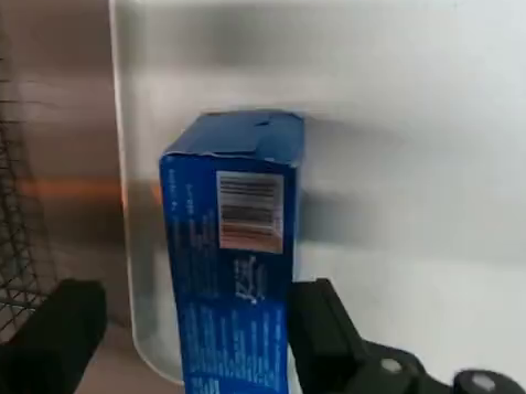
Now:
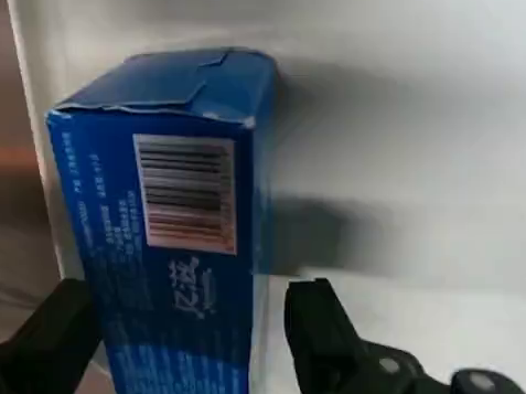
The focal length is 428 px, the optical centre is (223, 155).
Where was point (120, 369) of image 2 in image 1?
[187, 349]
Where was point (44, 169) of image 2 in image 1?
[126, 197]
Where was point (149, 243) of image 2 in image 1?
[221, 246]
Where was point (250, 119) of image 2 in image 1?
[295, 161]
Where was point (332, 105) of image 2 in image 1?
[346, 151]
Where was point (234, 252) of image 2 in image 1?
[281, 252]
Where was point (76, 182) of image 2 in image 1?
[174, 203]
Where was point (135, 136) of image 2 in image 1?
[218, 172]
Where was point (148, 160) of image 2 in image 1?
[225, 188]
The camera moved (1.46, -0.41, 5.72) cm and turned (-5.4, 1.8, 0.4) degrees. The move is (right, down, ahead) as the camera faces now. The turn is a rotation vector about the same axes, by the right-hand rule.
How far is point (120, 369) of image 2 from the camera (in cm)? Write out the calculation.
In image 1: (187, 349)
Lens distortion: small
Corrected for the turn = (187, 349) rotated by (5.4, -1.8, -0.4) degrees = (176, 303)
Disparity in y = 303 − 369 = -66 px
Pixels from centre = 303 − 155 = 148 px
Depth = (focal length × move down − pixels from centre × move ahead) / disparity = (428 × (-0.41) − 148 × 5.72) / (-66) = (-175.48 − 846.56) / (-66) = -1022.04 / (-66) = 15.5 cm
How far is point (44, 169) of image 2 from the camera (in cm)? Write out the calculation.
In image 1: (126, 197)
Lens distortion: small
Corrected for the turn = (126, 197) rotated by (5.4, -1.8, -0.4) degrees = (112, 157)
Disparity in x = 112 − 44 = 68 px
Pixels from centre = 112 − 223 = -111 px
Depth = (focal length × move right − pixels from centre × move ahead) / disparity = (428 × 1.46 − (-111) × 5.72) / 68 = (624.88 − (-634.92)) / 68 = 1259.8 / 68 = 18.5 cm
